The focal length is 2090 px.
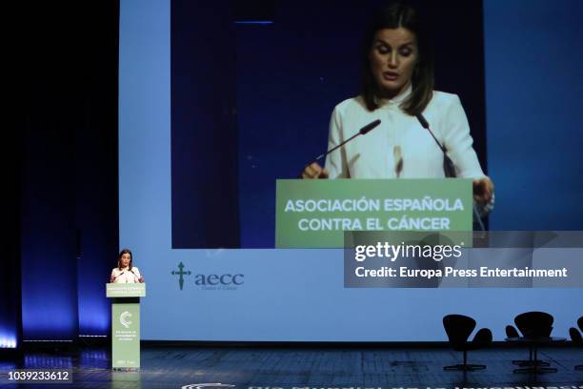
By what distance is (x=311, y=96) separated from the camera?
2371 cm

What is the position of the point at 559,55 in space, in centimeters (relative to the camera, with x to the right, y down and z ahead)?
(300, -155, 2346)

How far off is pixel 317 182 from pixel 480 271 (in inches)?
81.4

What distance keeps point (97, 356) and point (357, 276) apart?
3.09m

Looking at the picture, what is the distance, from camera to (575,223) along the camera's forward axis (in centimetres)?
2329

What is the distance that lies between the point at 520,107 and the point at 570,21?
1.11m

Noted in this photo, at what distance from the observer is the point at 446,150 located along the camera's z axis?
23143 mm

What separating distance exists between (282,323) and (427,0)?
4.02m

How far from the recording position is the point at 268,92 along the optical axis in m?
23.8

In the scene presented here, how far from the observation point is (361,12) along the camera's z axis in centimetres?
2361

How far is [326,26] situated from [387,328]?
3484mm

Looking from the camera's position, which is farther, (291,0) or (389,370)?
(291,0)

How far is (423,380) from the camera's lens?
18769mm

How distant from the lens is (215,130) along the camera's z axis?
23.9 meters

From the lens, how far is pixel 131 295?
745 inches

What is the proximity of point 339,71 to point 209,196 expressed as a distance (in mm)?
2063

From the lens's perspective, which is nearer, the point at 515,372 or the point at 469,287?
the point at 515,372

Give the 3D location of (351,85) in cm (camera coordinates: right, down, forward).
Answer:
(67, -123, 2359)

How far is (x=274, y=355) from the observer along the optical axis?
74.5 ft

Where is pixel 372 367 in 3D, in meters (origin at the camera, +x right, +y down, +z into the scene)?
(0.80, 1.70, 20.61)
